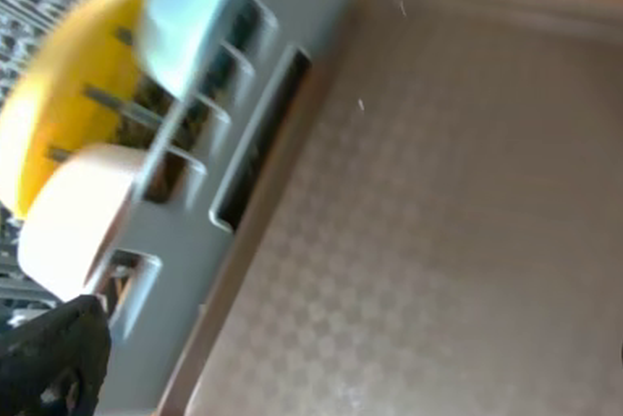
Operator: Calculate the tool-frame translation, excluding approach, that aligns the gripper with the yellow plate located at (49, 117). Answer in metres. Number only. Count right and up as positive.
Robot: -0.202, -0.047
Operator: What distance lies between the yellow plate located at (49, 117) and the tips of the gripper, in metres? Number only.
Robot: 0.319
